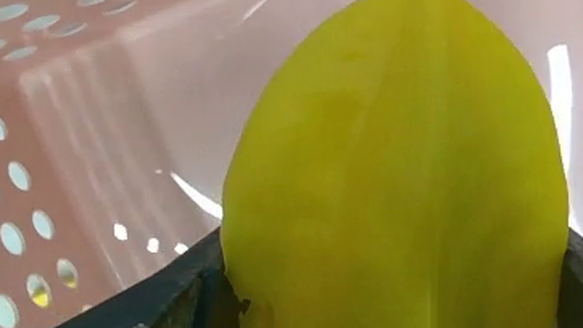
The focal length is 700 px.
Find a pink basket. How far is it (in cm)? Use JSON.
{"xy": [12, 69], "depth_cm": 19.8}
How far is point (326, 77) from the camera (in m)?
0.106
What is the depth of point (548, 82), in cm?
21.3
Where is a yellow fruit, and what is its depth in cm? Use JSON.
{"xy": [396, 205], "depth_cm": 10.0}
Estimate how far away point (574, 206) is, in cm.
21.8
